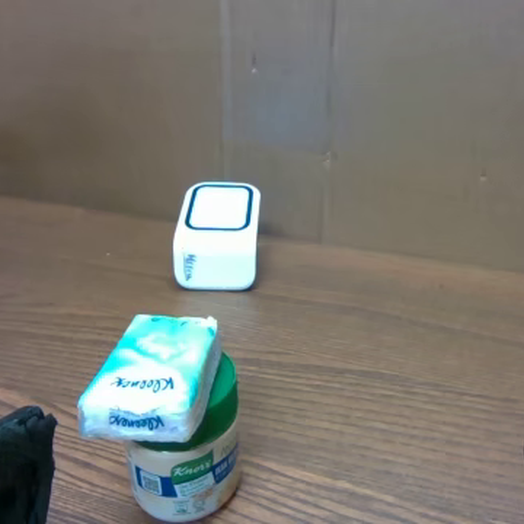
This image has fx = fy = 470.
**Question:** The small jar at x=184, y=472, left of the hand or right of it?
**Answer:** From what I can see, left.

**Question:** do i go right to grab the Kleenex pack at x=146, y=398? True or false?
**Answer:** False.

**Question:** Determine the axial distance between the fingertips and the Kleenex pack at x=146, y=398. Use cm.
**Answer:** 9.4 cm ahead.

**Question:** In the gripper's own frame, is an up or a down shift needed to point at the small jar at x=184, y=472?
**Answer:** It's down.

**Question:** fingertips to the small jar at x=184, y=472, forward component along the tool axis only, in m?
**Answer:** About 0.108 m along the axis.

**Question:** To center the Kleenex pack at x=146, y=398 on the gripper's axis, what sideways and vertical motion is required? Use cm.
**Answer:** It's 7.0 cm left and 7.3 cm down.

